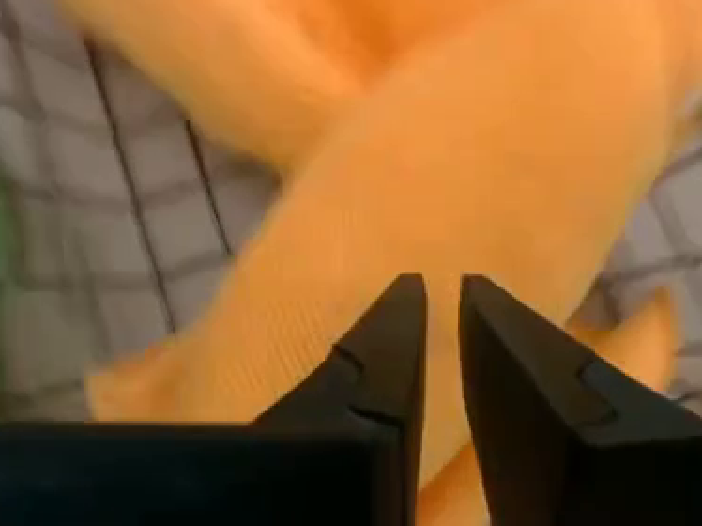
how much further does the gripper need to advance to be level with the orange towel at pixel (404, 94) Approximately 4.6 centimetres.
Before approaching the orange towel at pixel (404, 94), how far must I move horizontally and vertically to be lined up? Left: 0.7 centimetres, then up: 2.7 centimetres.
